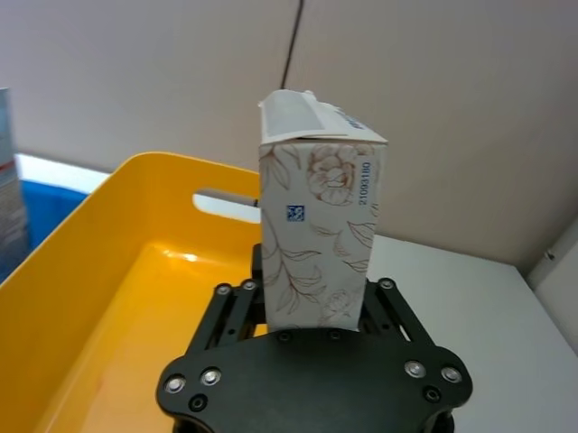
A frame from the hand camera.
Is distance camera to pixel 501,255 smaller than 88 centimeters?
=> Yes
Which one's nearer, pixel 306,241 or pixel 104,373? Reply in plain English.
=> Pixel 306,241 is nearer the lens.
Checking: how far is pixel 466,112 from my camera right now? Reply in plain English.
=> About 41.5 centimeters.
